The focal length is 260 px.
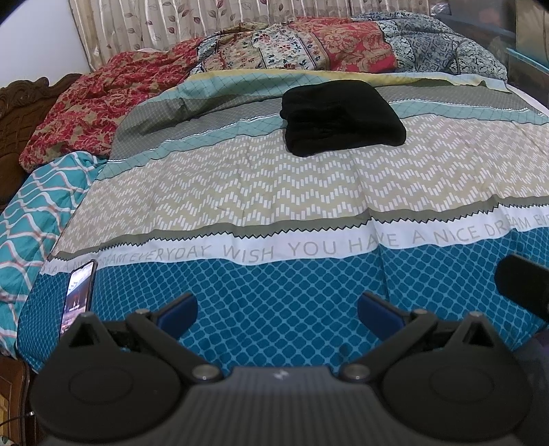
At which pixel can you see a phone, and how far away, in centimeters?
(79, 295), 31.1 centimeters

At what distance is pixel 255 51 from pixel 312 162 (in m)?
0.51

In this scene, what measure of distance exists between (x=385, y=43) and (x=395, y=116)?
0.44 meters

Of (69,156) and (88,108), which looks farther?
(88,108)

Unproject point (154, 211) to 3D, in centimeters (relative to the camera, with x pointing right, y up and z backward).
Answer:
(-21.3, 3.9, -38.9)

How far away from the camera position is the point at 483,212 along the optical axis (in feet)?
0.82

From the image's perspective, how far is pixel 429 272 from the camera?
0.22m

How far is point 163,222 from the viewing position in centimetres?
36.6

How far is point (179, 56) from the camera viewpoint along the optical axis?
0.78 meters

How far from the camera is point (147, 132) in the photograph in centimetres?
67.5

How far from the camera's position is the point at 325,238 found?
29.6 cm

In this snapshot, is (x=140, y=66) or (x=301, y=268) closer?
(x=301, y=268)

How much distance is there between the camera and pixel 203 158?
1.624 ft

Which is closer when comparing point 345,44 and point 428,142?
point 428,142

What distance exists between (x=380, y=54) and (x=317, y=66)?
0.697ft

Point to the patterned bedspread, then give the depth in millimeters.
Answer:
[261,192], 375 millimeters

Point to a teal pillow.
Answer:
[31,220]

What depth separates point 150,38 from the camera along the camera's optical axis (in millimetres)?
926

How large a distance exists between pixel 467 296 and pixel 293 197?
25.4 cm

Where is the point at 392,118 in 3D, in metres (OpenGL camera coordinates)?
(0.198, 0.209, -0.390)
